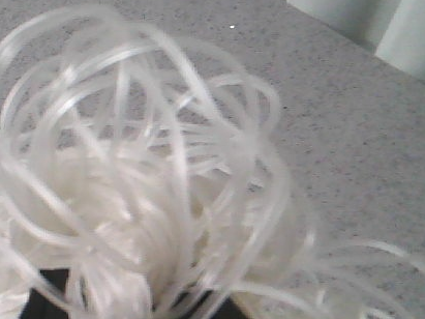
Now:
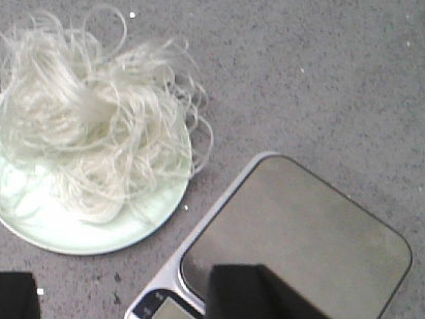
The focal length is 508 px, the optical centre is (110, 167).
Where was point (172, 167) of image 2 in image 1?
out of view
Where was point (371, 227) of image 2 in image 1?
out of view
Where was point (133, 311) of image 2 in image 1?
out of view
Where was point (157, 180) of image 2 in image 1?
out of view
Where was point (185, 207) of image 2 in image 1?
out of view
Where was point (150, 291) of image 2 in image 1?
out of view
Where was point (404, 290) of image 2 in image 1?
out of view
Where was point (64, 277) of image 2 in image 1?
out of view
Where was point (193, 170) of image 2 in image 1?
out of view
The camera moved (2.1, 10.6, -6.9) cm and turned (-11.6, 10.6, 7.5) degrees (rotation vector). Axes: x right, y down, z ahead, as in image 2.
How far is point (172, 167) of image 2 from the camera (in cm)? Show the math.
Match in image 1: out of view, so can't triangulate
Depth by eye ≈ 42.5 cm
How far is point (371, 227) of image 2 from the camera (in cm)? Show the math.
Match in image 1: out of view, so can't triangulate
Depth by eye ≈ 39.7 cm
